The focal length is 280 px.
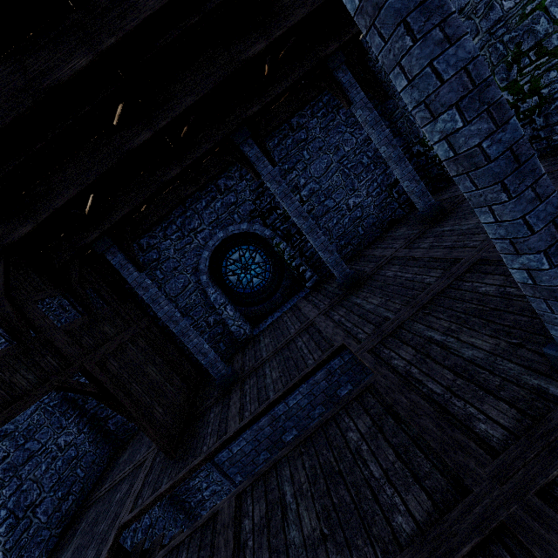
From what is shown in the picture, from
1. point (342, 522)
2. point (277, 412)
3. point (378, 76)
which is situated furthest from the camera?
point (378, 76)

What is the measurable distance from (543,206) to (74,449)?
12.8m

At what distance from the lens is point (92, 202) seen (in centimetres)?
657

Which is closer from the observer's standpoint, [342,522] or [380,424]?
[342,522]

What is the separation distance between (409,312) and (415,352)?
1.11 m

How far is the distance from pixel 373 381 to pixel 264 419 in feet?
8.78

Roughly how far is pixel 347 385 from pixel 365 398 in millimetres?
1863

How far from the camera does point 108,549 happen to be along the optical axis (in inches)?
210

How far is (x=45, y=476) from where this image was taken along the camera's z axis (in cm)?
800

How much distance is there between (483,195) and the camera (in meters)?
2.09

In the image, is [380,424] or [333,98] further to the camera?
[333,98]

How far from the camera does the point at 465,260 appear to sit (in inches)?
213

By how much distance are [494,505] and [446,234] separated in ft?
20.1

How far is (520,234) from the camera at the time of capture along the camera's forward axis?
2047 mm

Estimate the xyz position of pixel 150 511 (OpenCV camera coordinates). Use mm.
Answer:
(-4599, 8309, 9977)

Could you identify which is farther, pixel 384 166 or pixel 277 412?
pixel 384 166

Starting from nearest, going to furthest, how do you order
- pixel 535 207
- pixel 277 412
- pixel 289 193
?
pixel 535 207 → pixel 277 412 → pixel 289 193

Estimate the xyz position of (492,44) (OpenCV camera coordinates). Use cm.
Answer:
(500, -549, 655)

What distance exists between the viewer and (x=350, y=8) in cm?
197

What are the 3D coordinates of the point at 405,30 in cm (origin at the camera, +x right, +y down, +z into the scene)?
(80, -157, 176)

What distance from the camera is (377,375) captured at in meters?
4.36

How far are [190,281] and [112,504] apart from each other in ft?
21.6

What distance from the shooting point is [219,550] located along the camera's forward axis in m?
3.59
